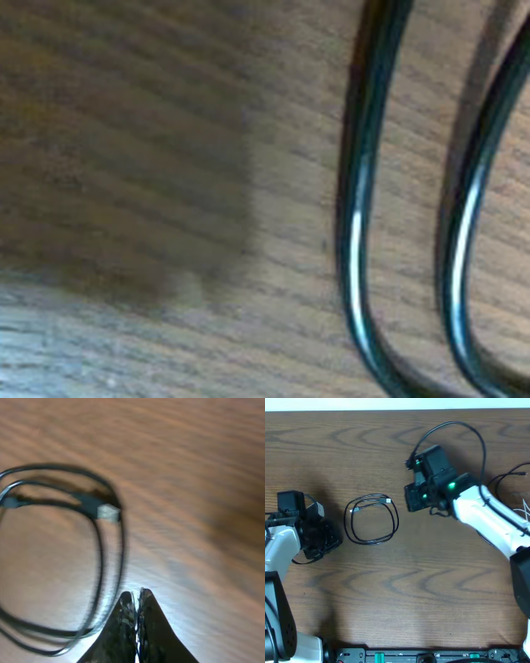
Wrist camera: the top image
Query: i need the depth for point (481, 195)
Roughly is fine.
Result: 128 mm
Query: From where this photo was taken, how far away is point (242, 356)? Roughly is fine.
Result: 122 mm
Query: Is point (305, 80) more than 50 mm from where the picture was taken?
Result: yes
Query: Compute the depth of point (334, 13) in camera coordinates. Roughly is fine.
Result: 109 mm
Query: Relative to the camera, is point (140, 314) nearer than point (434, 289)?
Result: yes
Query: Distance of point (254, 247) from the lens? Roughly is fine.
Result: 116 mm
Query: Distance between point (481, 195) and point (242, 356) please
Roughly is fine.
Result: 45 mm
